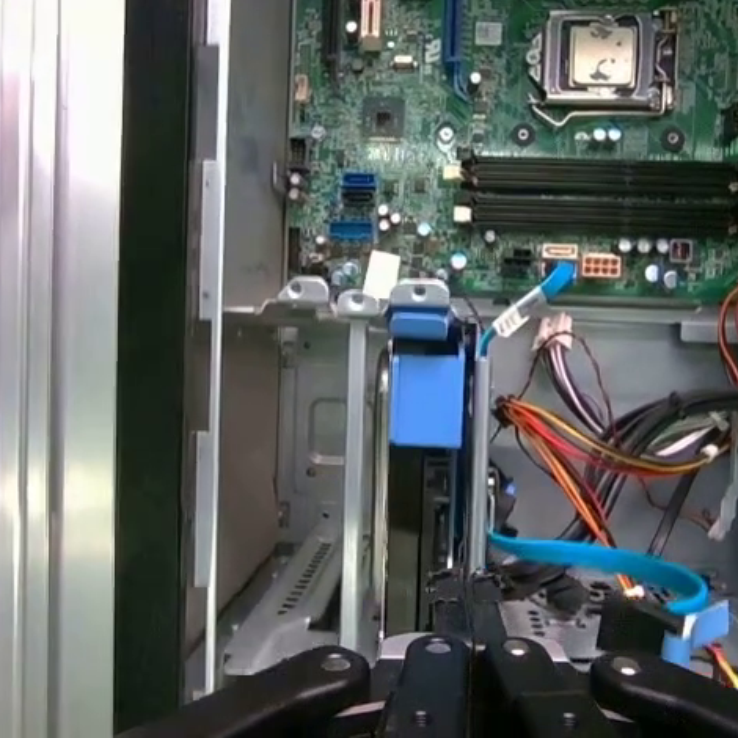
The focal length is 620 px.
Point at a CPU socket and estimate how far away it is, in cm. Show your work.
Pixel: (595, 63)
Endpoints: (530, 69), (676, 67)
Span in pixels = sqrt((676 - 530)**2 + (69 - 67)**2) = 146 px
Actual span ~ 7.4 cm
Distance = focal length * actual span / span in pixels = 620 * 7.4 / 146 = 31.4 cm
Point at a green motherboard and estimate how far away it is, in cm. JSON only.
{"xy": [487, 132], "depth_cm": 32.0}
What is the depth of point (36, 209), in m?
0.352
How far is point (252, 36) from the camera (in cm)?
27.2
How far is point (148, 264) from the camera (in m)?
0.170
